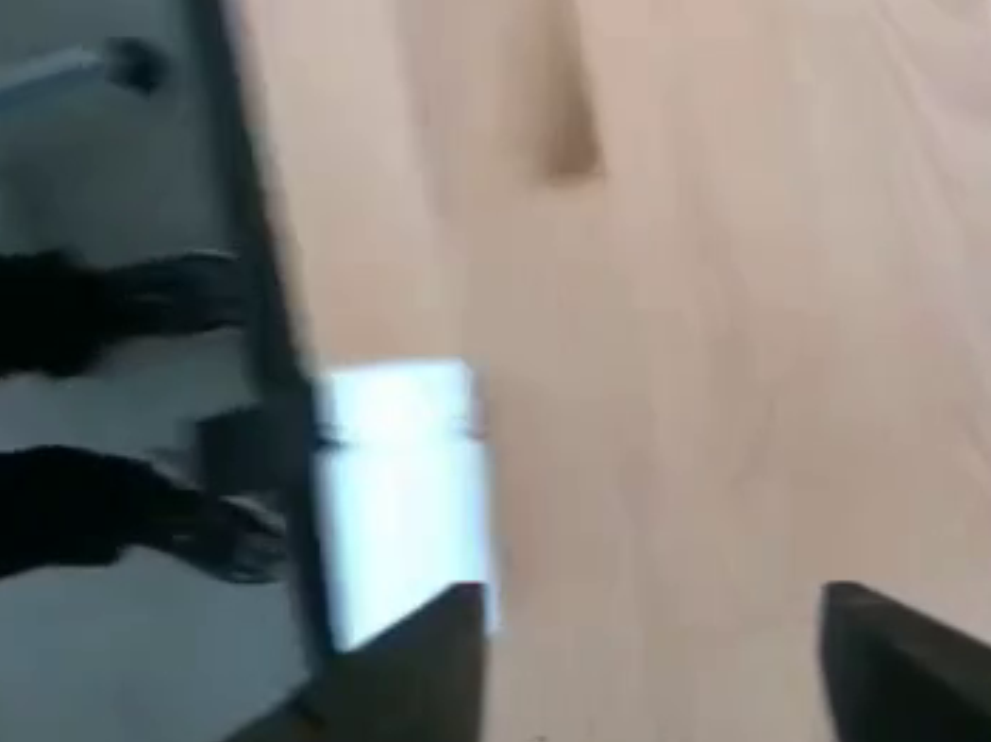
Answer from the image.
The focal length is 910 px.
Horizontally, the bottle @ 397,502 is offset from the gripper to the left.
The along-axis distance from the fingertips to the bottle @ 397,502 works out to 139mm.
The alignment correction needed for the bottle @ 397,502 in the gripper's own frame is 57mm left and 46mm down.
